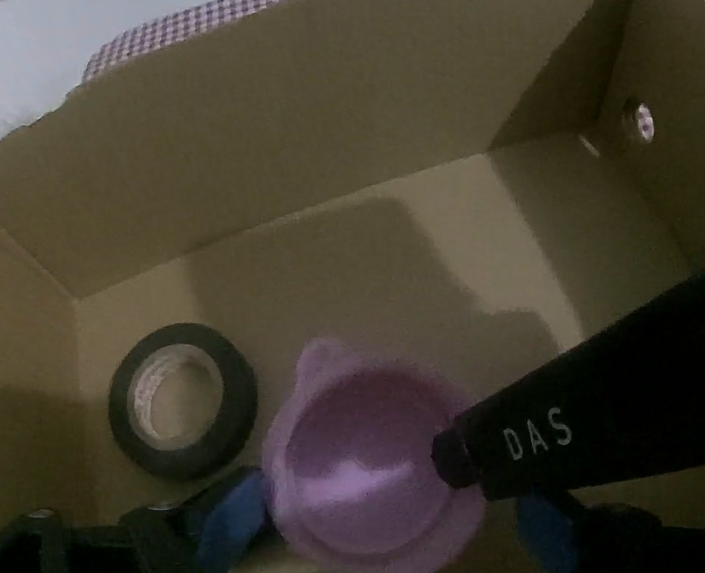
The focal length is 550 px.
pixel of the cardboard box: 313,112
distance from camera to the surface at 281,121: 22 centimetres
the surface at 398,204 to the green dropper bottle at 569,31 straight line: Green dropper bottle not visible
